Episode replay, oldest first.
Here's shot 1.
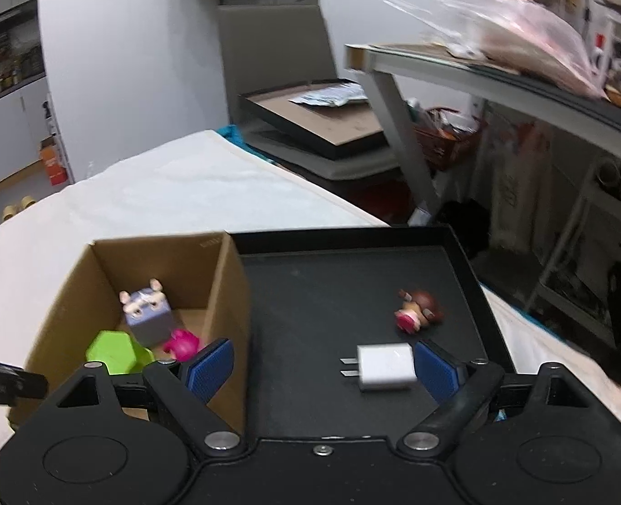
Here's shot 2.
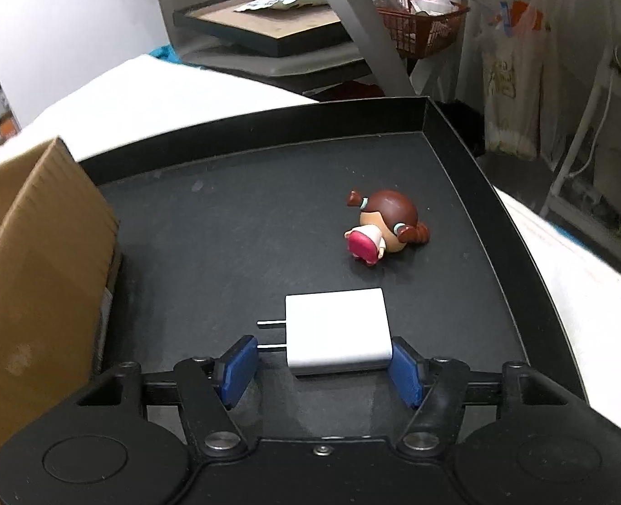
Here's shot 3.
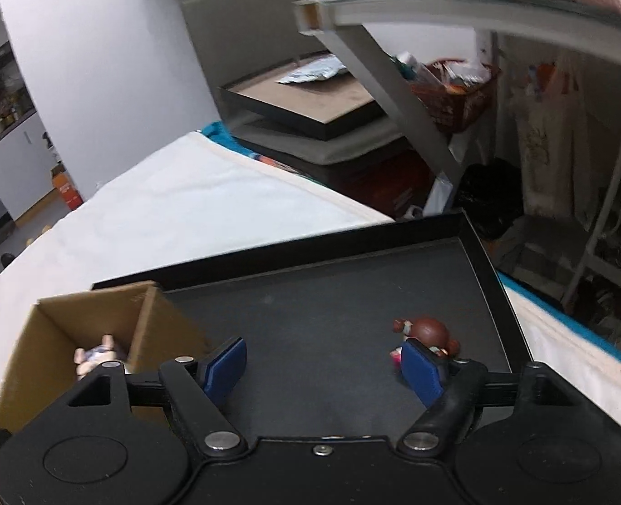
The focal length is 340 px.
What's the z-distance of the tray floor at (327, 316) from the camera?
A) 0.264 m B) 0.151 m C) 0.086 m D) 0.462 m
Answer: A
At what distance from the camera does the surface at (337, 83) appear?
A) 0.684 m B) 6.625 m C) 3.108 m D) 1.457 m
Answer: A
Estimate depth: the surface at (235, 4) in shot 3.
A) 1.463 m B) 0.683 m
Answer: B
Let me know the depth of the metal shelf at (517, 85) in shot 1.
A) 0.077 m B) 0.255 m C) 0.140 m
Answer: B
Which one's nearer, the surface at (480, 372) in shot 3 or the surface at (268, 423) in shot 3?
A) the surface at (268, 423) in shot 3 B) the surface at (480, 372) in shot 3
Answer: B
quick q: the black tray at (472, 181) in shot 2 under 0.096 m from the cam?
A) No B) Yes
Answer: A
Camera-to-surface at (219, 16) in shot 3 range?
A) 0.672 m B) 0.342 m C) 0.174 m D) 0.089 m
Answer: A
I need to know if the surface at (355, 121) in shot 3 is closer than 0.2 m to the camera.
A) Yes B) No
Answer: B
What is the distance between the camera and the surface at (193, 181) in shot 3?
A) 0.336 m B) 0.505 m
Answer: B
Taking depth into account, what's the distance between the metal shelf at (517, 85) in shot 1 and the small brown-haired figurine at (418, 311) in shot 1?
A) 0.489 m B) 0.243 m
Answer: B
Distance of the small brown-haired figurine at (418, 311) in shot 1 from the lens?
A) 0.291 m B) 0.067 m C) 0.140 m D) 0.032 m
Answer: A
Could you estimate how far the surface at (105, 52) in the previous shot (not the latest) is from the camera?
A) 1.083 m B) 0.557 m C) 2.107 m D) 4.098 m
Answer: A
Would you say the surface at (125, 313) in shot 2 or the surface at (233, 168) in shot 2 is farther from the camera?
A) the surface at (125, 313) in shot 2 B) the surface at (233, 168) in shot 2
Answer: B
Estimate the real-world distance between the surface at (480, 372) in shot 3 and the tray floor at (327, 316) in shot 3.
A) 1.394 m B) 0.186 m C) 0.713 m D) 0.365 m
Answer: B
